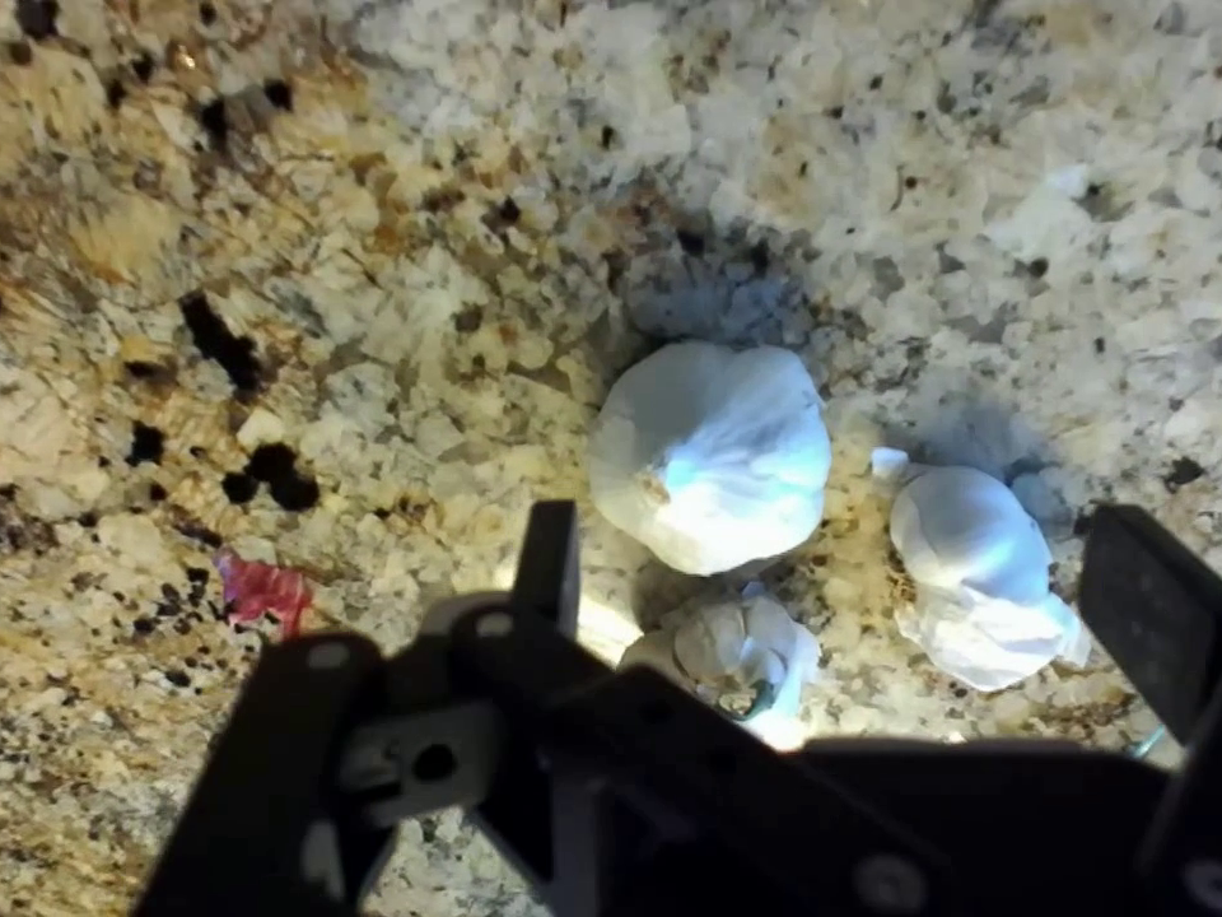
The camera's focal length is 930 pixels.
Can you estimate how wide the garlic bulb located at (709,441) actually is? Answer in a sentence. Measured across, the garlic bulb located at (709,441) comes to 6.0 cm.
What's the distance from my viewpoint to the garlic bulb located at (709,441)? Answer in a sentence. Seen from the camera, the garlic bulb located at (709,441) lies at a depth of 21.6 cm.
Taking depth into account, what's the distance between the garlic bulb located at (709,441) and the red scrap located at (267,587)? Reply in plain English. Straight-line distance, the garlic bulb located at (709,441) to the red scrap located at (267,587): 15.5 cm.
